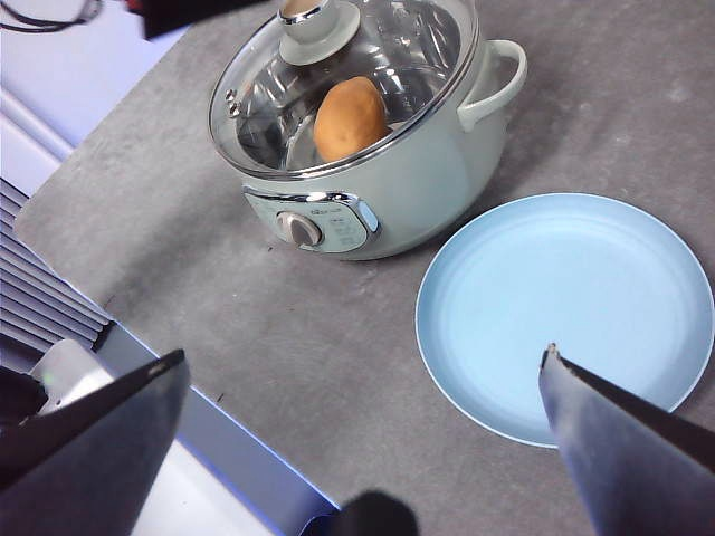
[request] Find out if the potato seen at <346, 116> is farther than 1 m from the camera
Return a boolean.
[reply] false
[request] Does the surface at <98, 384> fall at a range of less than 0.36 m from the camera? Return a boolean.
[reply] false
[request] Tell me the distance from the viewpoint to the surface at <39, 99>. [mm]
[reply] 1269 mm
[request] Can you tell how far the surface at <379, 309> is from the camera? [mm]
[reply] 446 mm
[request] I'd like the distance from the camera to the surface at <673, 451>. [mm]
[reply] 85 mm
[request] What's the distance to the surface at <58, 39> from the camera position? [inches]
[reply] 48.4 in
